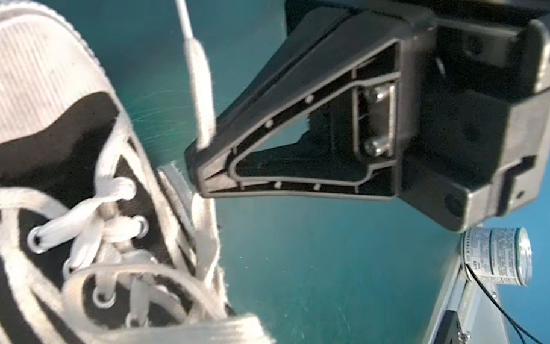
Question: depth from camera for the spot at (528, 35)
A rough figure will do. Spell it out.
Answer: Fourteen centimetres.

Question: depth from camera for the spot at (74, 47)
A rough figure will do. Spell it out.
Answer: Fourteen centimetres.

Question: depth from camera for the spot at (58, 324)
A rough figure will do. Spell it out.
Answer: Twelve centimetres.

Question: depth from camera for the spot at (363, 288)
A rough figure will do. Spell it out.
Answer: Forty-two centimetres.

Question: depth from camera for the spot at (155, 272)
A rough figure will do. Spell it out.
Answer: Fourteen centimetres.

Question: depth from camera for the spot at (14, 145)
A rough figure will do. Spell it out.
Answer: Twelve centimetres.

